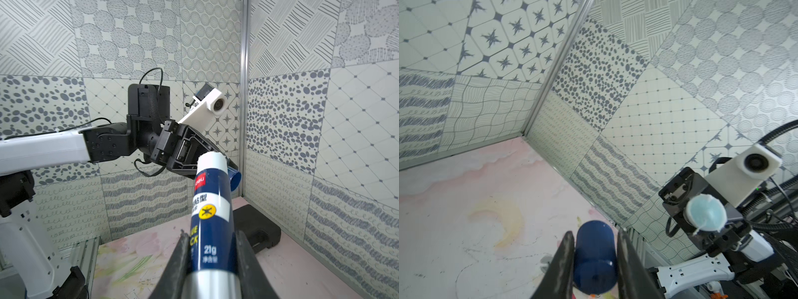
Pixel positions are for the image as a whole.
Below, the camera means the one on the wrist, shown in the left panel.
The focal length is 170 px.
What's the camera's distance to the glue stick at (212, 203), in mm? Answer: Somewhere near 94 millimeters.
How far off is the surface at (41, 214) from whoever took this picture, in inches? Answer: About 25.3 inches from the camera.
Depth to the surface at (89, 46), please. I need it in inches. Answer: Roughly 22.6 inches.
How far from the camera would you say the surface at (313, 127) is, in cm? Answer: 56.1 centimeters or so.
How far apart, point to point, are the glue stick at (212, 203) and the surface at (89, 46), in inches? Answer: approx 27.6 inches
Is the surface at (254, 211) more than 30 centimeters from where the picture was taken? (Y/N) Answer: Y
